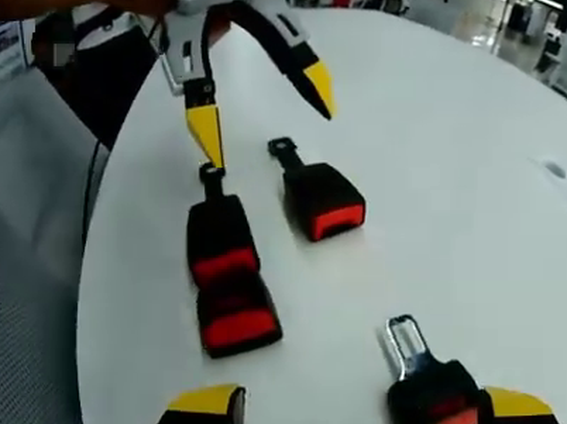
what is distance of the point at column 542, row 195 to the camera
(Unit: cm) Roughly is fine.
Approx. 28 centimeters
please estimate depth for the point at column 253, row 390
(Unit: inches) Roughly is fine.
Approx. 7 inches
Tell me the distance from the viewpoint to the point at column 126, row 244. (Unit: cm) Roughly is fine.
Approx. 26 centimeters
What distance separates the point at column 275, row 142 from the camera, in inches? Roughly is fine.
Approx. 13 inches
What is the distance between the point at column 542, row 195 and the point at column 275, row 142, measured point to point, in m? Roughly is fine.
Approx. 0.34 meters
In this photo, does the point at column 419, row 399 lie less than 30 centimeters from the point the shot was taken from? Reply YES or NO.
YES
